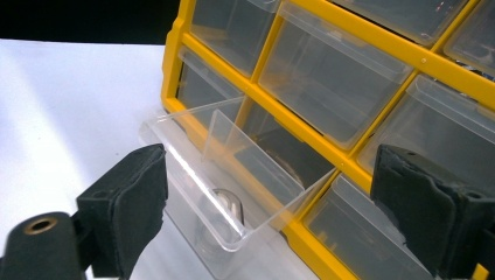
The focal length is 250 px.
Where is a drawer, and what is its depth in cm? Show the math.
Pixel: (330, 76)
Endpoints: (272, 51), (381, 110)
Size in pixels = sqrt((381 - 272)^2 + (110 - 51)^2) = 124 px
Physical size ≈ 10.9 cm
Depth = focal length * physical size / size in pixels = 250 * 10.9 / 124 = 22.0 cm
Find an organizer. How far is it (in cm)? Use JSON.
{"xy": [469, 47], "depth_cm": 15.2}
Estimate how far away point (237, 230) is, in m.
0.148
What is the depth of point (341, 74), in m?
0.202
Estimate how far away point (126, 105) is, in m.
0.357
